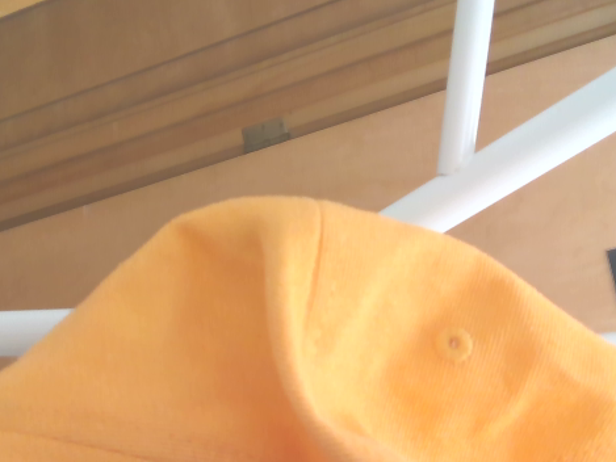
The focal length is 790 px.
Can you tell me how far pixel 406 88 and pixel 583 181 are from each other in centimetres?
37.9

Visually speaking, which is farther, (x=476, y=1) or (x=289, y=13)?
(x=289, y=13)

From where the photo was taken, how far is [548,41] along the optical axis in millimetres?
1568

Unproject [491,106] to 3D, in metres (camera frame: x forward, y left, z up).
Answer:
(1.597, -0.359, 0.243)

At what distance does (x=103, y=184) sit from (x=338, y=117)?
1.715 ft

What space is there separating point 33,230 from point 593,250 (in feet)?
3.780

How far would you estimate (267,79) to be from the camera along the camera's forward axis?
1.631 metres

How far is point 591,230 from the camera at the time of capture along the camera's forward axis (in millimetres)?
1551

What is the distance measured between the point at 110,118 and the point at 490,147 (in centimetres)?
150.1

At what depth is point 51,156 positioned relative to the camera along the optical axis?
171.4cm

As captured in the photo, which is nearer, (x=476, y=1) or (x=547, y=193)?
(x=476, y=1)

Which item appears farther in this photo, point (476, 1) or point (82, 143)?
point (82, 143)

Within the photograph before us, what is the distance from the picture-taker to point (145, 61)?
5.499 ft

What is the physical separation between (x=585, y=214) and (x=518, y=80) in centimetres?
28.8

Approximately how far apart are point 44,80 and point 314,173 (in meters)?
0.628

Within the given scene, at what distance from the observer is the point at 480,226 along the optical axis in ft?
5.234

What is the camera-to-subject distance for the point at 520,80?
1585mm

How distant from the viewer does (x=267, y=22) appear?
1.632m

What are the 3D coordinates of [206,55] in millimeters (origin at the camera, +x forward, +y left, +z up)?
(1654, 209, 363)

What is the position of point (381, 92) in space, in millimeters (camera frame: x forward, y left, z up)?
(1596, -145, 274)

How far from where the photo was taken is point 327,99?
5.285 ft
